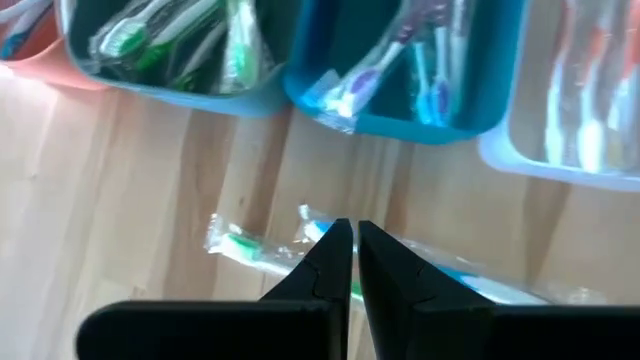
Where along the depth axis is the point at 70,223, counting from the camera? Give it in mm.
278

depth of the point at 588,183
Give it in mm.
219

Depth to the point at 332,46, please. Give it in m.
0.26

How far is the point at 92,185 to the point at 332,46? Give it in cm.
24

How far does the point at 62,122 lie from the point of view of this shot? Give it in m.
0.29

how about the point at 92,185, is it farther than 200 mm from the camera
Yep

